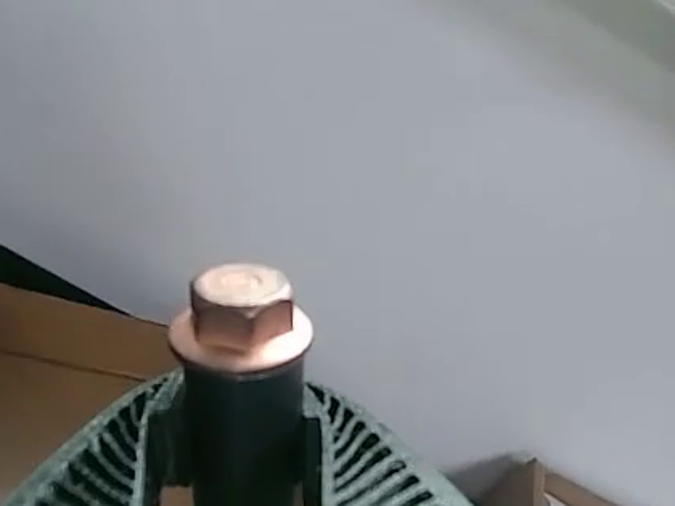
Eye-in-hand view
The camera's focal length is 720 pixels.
closest between the surface at (x=611, y=77) and the copper bolt at (x=240, y=310): the copper bolt at (x=240, y=310)
camera-nearest of the black sleeve at (x=241, y=458) and the surface at (x=643, y=386): the black sleeve at (x=241, y=458)
nearer of the surface at (x=537, y=150) and the surface at (x=399, y=371): the surface at (x=537, y=150)
the surface at (x=364, y=219) distance to camera: 303 millimeters
distance between the surface at (x=527, y=251) and the black sleeve at (x=241, y=458): 208 millimeters
estimated depth of the surface at (x=383, y=114): 278 millimeters
